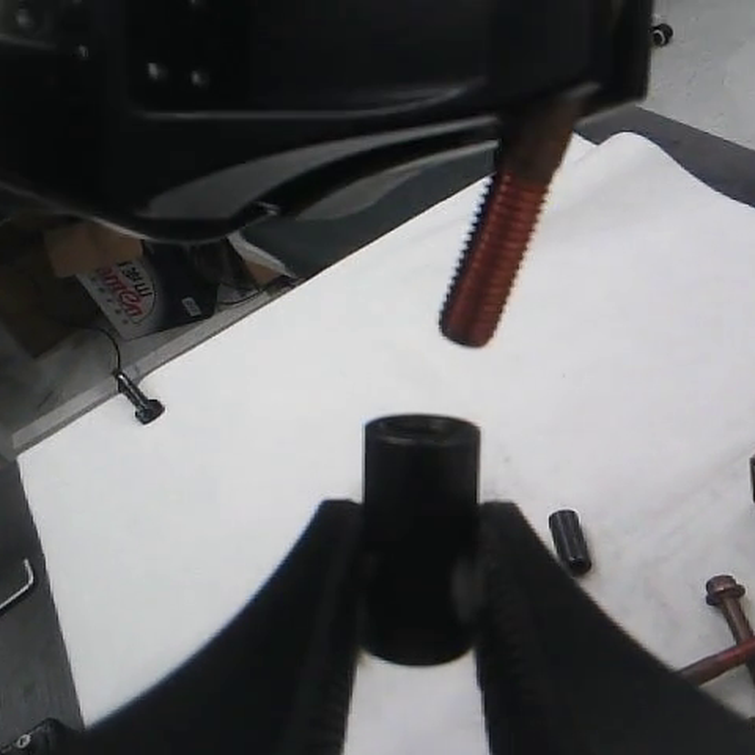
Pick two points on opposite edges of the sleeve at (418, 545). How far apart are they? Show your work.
True span ≈ 3.5 cm
Edges: (415, 664), (423, 414)
Apparent span = √((423 − 415)² + (664 − 414)²) = 250 px
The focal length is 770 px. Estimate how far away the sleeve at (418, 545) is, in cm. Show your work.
Distance = focal length × true span ÷ apparent span = 770 × 3.5 ÷ 250 = 10.8 cm
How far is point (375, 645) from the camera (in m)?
0.112
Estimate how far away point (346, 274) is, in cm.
72.0
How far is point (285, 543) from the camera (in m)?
0.517
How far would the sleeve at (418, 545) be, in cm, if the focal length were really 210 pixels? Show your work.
Distance = focal length × true span ÷ apparent span = 210 × 3.5 ÷ 250 = 2.9 cm
